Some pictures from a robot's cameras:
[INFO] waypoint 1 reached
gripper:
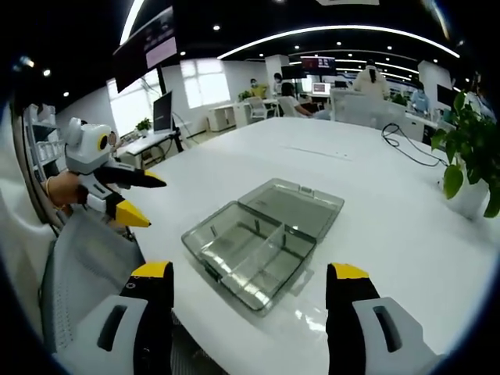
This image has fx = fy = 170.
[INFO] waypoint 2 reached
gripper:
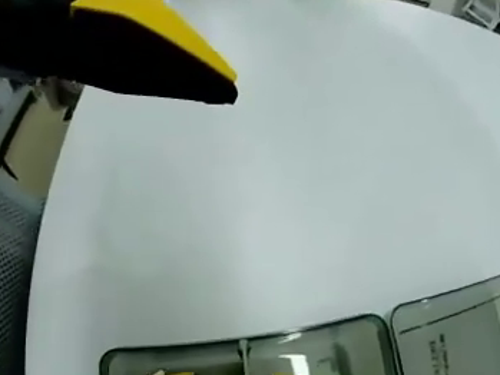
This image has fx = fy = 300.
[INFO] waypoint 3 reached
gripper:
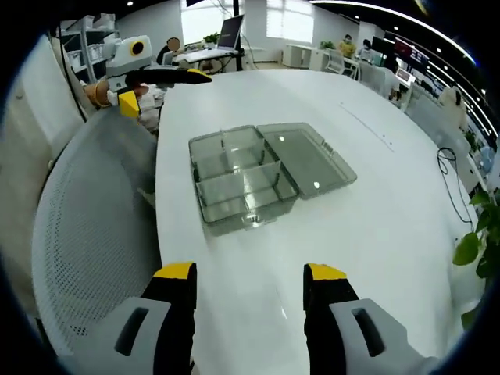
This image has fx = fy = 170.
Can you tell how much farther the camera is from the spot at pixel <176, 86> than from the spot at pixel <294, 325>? 0.46 m
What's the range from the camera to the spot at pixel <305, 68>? 3.51 m
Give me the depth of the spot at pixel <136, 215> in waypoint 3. 0.25 m
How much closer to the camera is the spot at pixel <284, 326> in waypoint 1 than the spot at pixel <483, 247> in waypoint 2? 0.03 m
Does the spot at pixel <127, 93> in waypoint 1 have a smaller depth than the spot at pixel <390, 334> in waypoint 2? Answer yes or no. no
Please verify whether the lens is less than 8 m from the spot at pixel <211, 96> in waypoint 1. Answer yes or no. yes
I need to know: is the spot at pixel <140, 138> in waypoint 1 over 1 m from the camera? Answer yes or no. yes
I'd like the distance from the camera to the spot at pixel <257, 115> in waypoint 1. 3.48 m
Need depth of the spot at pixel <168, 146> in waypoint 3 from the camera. 0.32 m
